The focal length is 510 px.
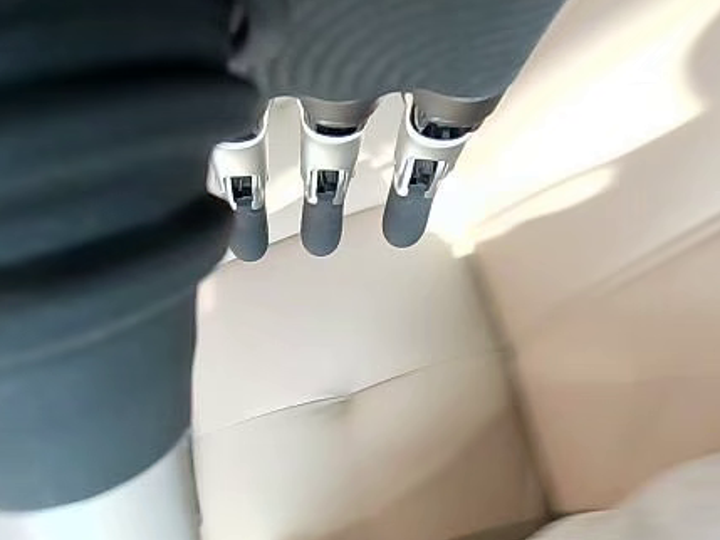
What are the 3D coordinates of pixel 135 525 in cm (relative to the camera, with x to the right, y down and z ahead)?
(-2.9, 3.4, 6.2)

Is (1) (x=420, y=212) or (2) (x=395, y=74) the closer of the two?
(2) (x=395, y=74)

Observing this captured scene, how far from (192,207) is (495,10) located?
0.157 ft

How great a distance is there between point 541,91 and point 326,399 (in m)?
0.351

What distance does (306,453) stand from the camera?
0.535 m

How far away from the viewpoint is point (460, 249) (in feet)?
1.856

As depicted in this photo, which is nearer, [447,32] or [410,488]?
[447,32]

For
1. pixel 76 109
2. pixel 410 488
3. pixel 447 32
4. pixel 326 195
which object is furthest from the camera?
pixel 410 488

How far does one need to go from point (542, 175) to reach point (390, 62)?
1.271 feet

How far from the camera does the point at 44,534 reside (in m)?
0.057

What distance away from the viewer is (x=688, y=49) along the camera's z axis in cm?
31.0

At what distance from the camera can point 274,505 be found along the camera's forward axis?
52.6cm

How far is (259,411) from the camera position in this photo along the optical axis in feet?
1.846

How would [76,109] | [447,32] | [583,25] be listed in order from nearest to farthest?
[76,109] < [447,32] < [583,25]

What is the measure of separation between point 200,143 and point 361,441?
51.1cm

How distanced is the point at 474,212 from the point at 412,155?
0.404 metres

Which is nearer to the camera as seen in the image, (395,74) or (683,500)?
(395,74)

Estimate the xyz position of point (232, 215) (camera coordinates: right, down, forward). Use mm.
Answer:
(-16, -7, 64)

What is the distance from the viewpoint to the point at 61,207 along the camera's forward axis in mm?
46

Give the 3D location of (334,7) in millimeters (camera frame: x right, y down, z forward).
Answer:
(-3, -31, 62)

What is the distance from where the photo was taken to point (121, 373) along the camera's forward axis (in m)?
0.056

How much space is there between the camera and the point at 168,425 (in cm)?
6.5
